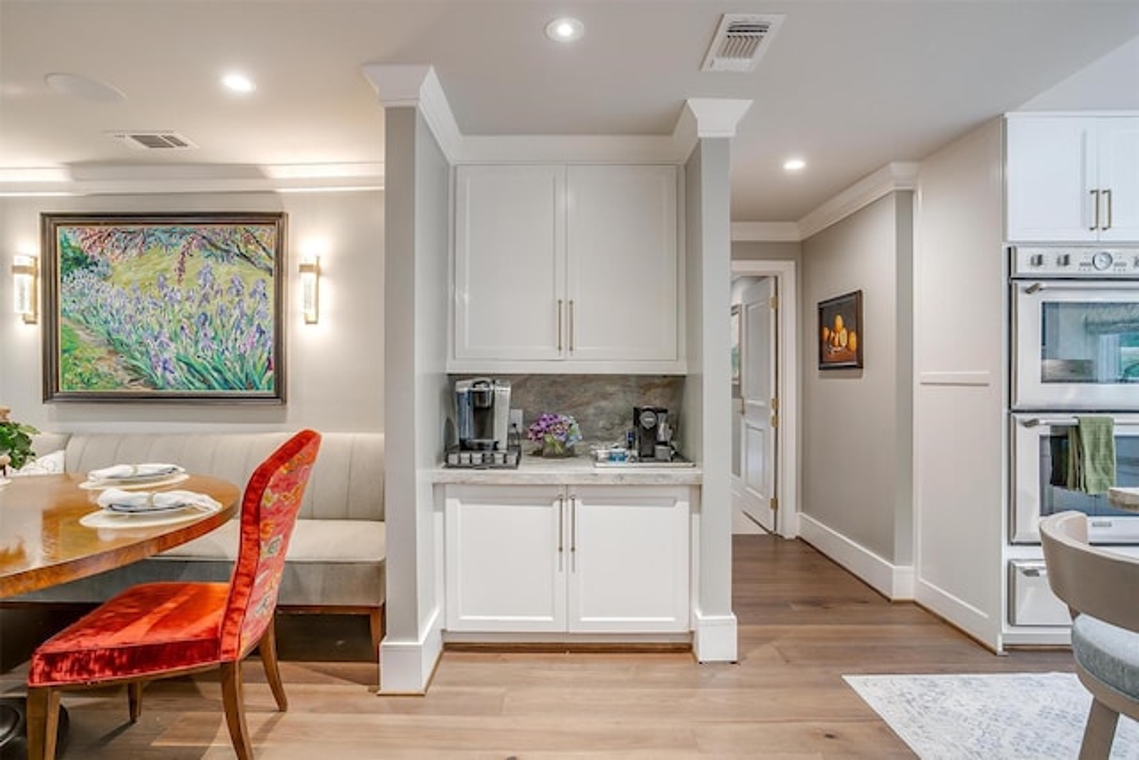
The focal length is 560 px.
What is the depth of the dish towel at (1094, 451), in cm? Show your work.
Edge pixels: (1091, 415), (1090, 495)
Physical size ≈ 34.8 cm
Apparent size = √((1091 - 1090)² + (495 - 415)²) = 80 px
Distance from the camera = focal length × physical size / apparent size = 560 × 34.8 / 80 = 243.6 cm
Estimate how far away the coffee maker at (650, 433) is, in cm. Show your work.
Edge pixels: (651, 406), (651, 460)
Physical size ≈ 26.9 cm
Apparent size = 460 - 406 = 54 px
Distance from the camera = focal length × physical size / apparent size = 560 × 26.9 / 54 = 279.0 cm
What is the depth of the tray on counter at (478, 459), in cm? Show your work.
Edge pixels: (444, 457), (520, 459)
Physical size ≈ 35.5 cm
Apparent size = √((520 - 444)² + (459 - 457)²) = 76 px
Distance from the camera = focal length × physical size / apparent size = 560 × 35.5 / 76 = 261.6 cm
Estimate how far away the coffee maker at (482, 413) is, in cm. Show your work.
Edge pixels: (482, 377), (482, 450)
Physical size ≈ 35.8 cm
Apparent size = 450 - 377 = 73 px
Distance from the camera = focal length × physical size / apparent size = 560 × 35.8 / 73 = 274.6 cm
